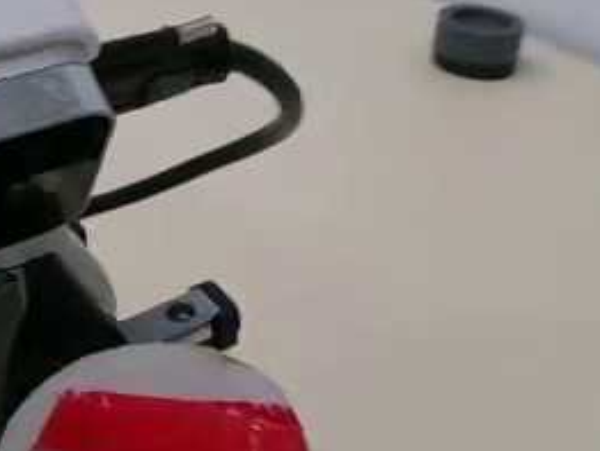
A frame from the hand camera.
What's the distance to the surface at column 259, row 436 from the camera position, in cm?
10.3 cm
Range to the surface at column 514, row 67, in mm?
659 mm
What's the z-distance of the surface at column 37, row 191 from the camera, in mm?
141 mm
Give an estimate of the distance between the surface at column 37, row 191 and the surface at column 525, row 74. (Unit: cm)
57.3 cm
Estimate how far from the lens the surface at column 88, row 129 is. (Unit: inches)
5.2 in
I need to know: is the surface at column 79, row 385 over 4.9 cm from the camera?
yes
